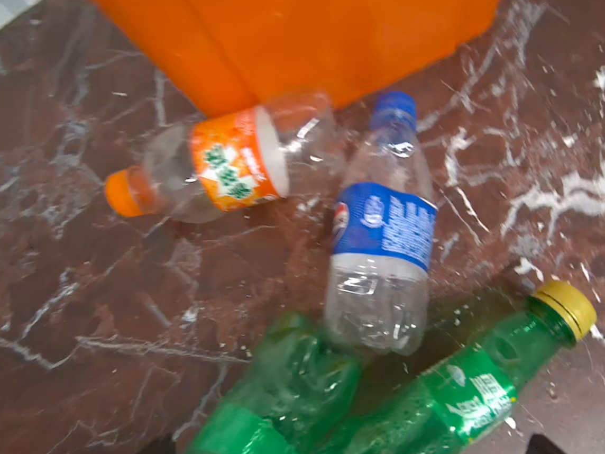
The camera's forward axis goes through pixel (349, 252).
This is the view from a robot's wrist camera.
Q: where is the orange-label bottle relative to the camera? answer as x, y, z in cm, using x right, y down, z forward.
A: [-7.2, -5.2, 21.3]
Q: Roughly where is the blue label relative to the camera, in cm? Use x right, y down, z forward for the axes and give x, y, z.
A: [2.0, -1.7, 19.9]
